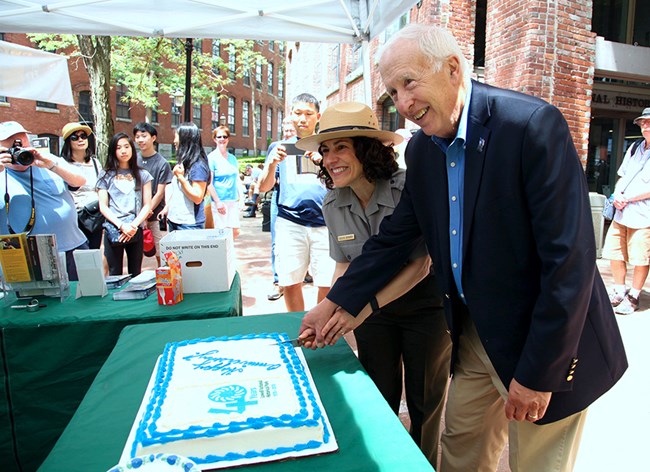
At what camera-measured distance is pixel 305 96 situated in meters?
3.76

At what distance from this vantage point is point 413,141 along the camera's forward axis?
175 centimetres

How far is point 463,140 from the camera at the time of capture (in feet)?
4.74

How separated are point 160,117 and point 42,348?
1193 inches

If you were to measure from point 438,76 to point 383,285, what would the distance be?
0.80 metres

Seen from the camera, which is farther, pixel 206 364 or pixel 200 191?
pixel 200 191

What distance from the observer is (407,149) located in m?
1.78

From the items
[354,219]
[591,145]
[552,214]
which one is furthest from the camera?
[591,145]

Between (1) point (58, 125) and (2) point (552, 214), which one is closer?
(2) point (552, 214)

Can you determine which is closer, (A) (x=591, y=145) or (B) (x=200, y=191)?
(B) (x=200, y=191)

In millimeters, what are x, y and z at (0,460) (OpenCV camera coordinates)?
(-1527, 1056, 2236)

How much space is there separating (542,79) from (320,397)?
705cm

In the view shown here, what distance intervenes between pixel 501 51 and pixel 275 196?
5.35m

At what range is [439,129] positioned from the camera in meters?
1.46

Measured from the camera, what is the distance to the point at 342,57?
13602 mm

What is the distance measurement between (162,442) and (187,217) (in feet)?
12.5

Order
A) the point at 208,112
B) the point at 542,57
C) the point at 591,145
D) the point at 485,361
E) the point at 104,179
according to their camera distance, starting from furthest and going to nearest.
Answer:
the point at 208,112 → the point at 591,145 → the point at 542,57 → the point at 104,179 → the point at 485,361

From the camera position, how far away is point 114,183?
4371 millimetres

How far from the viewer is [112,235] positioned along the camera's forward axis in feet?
13.9

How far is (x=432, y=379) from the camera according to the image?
7.16 feet

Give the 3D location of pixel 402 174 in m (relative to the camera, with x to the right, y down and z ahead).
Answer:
(0.36, -0.28, 2.18)

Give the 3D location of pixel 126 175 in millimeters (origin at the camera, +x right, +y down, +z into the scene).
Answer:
(-1844, -562, 4414)

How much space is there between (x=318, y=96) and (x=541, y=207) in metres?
16.2
